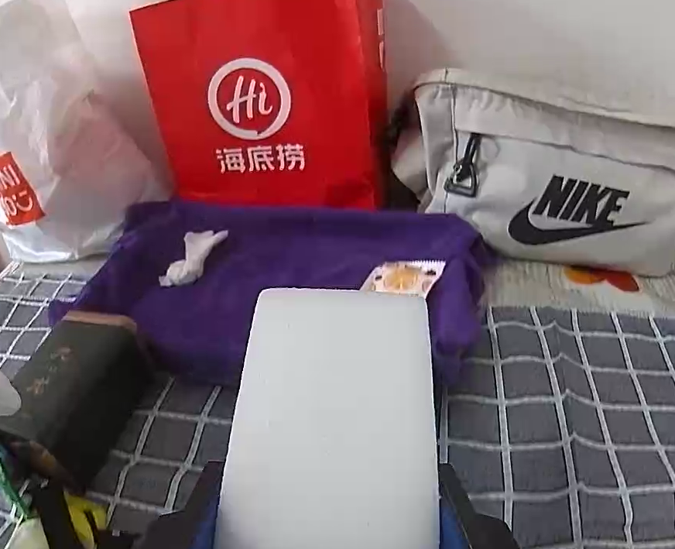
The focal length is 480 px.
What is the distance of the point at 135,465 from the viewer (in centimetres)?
28.9

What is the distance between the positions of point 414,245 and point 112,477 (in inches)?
12.88

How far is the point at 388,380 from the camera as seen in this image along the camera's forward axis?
116 mm

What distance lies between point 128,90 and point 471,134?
43.5 cm

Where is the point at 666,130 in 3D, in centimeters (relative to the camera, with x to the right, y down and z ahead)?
(31.5, -15.4, 37.0)

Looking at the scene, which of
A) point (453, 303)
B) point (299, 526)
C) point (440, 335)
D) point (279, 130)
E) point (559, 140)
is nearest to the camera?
point (299, 526)

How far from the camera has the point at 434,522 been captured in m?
0.090

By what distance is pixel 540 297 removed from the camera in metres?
0.407

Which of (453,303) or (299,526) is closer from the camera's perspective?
(299,526)

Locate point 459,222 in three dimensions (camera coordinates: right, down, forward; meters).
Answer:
(0.115, -0.051, 0.443)

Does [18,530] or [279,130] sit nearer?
[18,530]

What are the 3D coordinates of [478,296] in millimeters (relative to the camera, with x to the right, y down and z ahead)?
(119, 17, 392)

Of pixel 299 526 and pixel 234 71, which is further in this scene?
pixel 234 71

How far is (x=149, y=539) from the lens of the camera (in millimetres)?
76

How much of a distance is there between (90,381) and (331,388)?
0.788 ft

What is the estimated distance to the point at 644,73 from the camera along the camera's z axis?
444 mm

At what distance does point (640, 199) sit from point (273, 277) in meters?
0.362

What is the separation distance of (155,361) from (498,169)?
1.121 ft

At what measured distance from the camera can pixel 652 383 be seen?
0.316 m

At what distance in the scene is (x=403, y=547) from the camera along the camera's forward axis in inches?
3.35

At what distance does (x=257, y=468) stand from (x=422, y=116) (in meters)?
0.403

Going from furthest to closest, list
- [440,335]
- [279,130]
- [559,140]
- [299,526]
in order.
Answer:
[279,130]
[559,140]
[440,335]
[299,526]

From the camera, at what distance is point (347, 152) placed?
45.5cm
